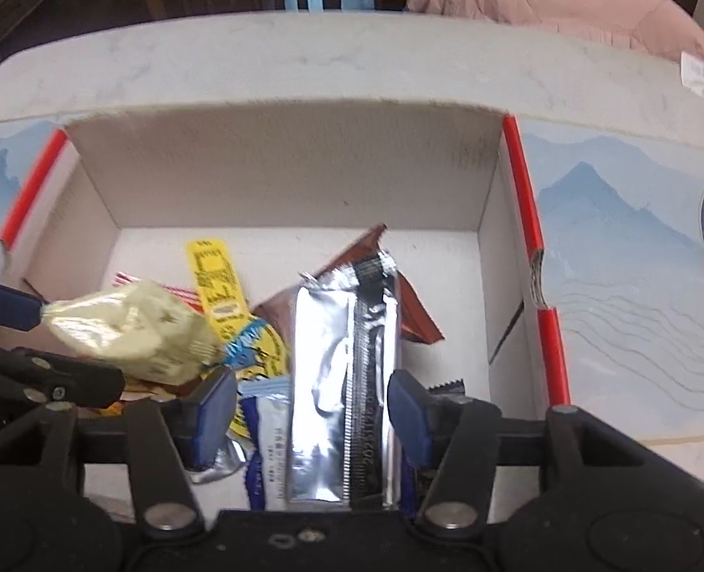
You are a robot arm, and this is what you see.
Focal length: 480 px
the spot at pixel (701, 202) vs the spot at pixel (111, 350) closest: the spot at pixel (111, 350)
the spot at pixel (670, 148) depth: 38.3 cm
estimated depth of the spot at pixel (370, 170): 28.9 cm
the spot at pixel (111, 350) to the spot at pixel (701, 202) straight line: 46.6 cm
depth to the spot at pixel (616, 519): 5.3 cm
